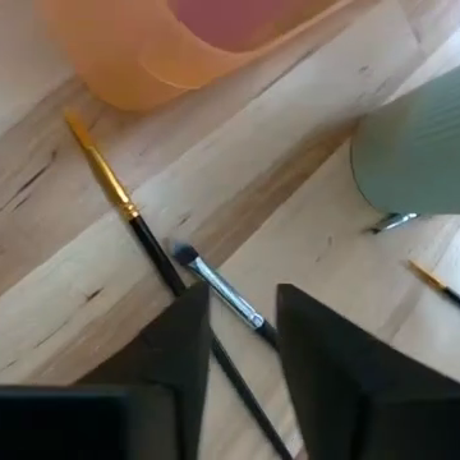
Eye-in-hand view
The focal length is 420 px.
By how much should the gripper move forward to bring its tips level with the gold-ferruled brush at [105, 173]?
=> 5.0 cm.
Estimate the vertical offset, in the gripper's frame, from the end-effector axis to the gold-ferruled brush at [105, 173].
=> 2.5 cm up.
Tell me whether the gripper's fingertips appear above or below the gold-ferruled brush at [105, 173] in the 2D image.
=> Below.
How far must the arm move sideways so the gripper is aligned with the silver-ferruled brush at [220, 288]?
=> 0.3 cm to the left.
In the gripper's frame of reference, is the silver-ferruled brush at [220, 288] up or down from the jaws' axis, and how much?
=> 2.2 cm down.
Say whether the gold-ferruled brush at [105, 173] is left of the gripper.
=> Yes.
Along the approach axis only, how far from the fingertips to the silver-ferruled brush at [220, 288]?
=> 5.3 cm.
